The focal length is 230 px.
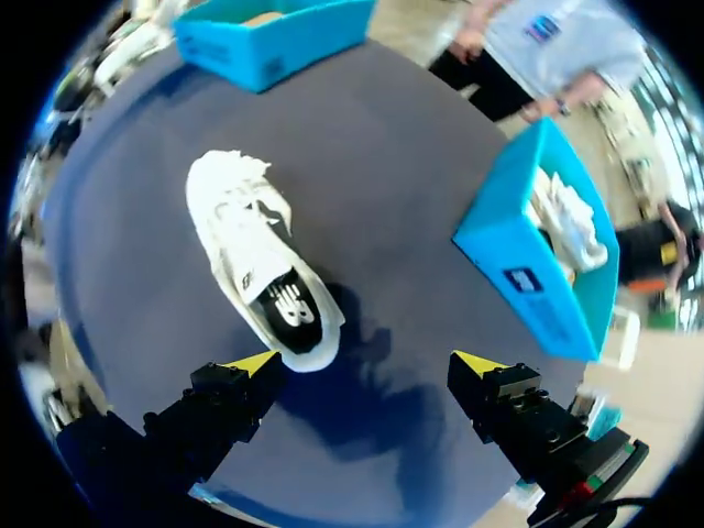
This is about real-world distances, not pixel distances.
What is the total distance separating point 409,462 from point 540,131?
58.6 centimetres

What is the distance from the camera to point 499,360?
0.34 metres

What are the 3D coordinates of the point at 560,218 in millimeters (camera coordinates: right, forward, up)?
(359, 312, 97)

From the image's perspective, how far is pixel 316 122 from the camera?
0.30 m

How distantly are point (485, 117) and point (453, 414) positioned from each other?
1.993ft

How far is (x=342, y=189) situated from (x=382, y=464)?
1.407 ft

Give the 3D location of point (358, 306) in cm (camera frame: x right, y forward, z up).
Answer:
(-1.2, 29.2, -4.6)

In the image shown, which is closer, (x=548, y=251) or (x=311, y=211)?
(x=548, y=251)

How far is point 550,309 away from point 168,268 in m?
0.56

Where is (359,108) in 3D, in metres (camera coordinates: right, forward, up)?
(-0.014, 0.319, 0.271)

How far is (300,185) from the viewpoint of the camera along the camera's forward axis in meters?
0.29

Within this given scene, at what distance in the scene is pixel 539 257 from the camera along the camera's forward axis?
21.9 cm

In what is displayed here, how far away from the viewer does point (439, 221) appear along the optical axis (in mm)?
331

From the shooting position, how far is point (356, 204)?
0.996ft

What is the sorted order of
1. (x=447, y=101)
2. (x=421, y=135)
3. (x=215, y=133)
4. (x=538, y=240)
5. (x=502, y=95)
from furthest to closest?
(x=502, y=95) → (x=447, y=101) → (x=421, y=135) → (x=215, y=133) → (x=538, y=240)

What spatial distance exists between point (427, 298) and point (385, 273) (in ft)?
0.23

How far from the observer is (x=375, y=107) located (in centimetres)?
32.7

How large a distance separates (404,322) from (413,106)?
379 mm

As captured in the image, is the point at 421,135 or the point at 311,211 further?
the point at 421,135

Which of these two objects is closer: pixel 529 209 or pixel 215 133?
pixel 215 133

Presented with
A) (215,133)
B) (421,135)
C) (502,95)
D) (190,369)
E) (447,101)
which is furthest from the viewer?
(502,95)

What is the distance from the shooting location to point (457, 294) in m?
0.33

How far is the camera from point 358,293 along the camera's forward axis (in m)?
0.29
